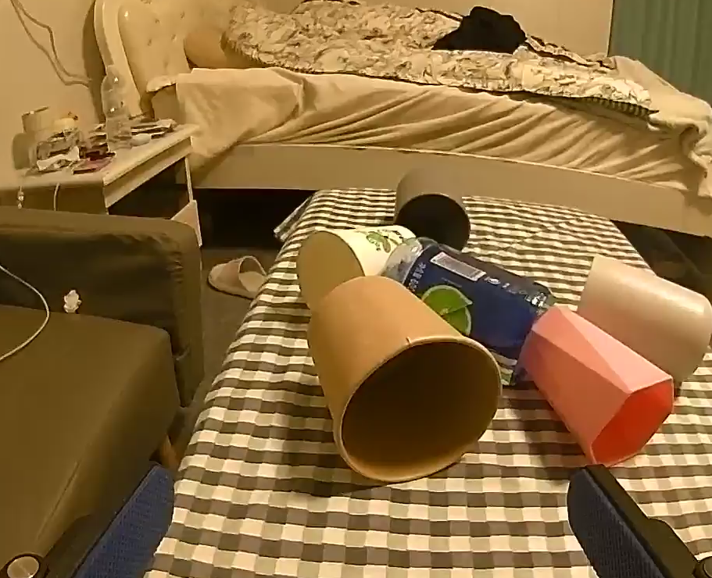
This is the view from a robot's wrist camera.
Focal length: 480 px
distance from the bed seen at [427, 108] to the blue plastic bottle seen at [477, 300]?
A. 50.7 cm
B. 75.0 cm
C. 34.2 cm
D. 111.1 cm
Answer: D
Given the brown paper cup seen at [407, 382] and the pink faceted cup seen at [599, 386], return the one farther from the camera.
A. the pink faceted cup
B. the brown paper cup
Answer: B
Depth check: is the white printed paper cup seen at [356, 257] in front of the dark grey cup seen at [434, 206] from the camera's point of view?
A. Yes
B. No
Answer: A
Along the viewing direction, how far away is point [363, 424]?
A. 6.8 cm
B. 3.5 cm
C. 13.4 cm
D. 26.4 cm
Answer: D
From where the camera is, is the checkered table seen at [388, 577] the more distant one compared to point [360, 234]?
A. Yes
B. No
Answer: B
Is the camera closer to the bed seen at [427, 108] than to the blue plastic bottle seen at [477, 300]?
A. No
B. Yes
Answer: A
